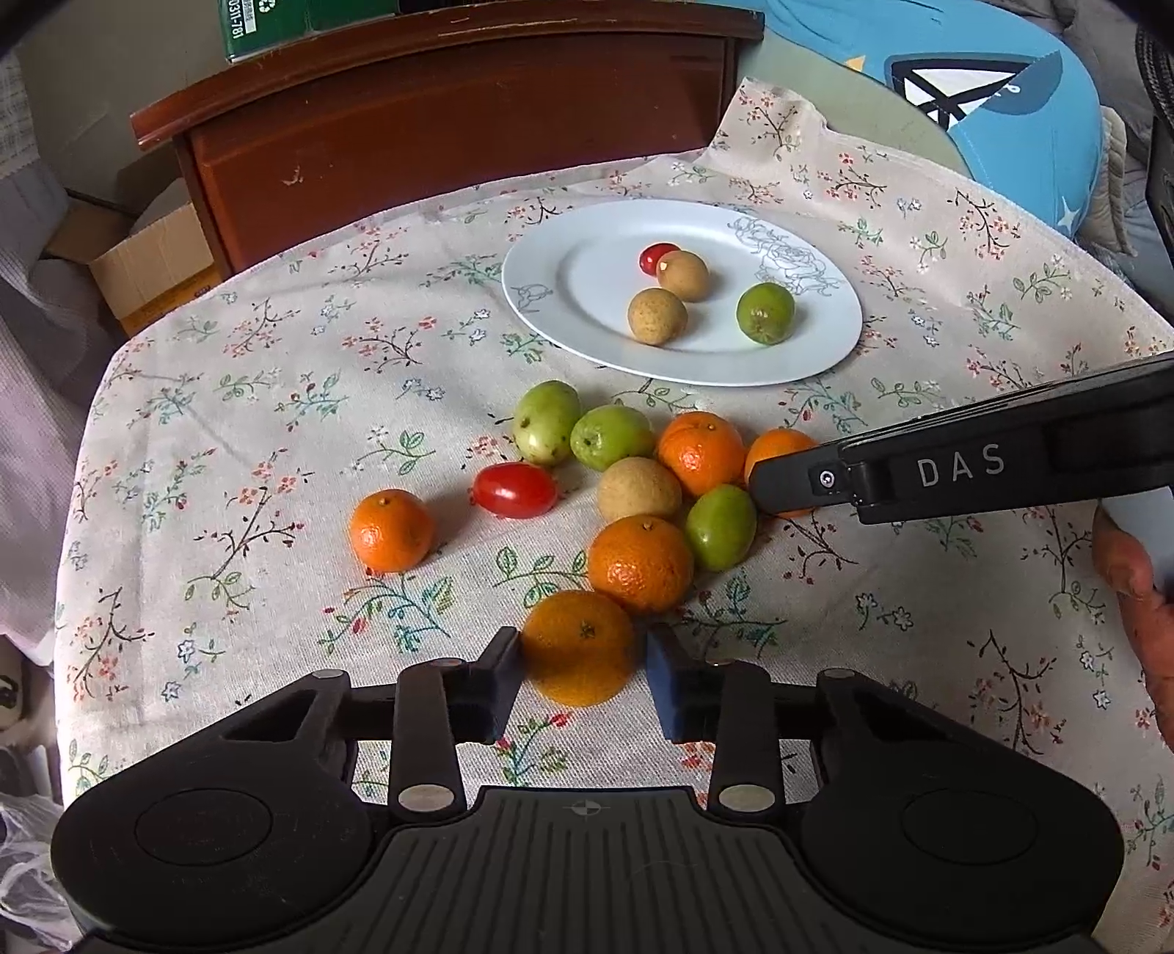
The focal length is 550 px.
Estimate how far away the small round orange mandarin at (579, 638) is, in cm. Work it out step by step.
Actual size ≈ 3.2 cm
Edge pixels: (572, 591), (589, 706)
Apparent size = √((589 − 572)² + (706 − 591)²) = 116 px
Distance from the camera = focal length × actual size ÷ apparent size = 550 × 3.2 ÷ 116 = 15.2 cm
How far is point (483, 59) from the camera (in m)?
0.28
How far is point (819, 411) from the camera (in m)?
0.23
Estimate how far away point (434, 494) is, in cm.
21.0
